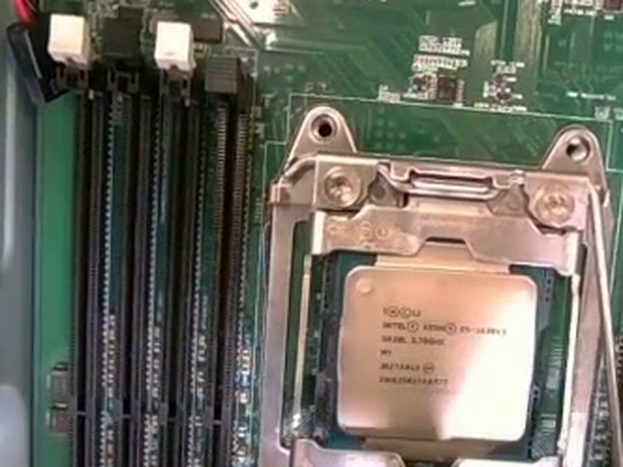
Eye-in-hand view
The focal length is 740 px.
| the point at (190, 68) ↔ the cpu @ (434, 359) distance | 8 cm |
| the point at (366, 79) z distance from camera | 16 cm |
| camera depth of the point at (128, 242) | 16 cm |
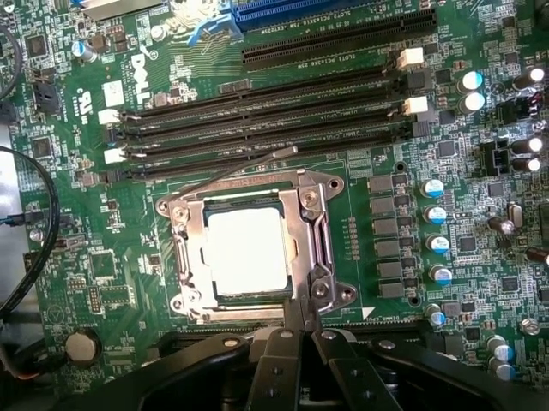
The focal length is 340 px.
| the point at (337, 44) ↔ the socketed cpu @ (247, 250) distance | 11 cm |
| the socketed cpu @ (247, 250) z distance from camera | 17 cm |
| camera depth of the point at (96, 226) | 20 cm |
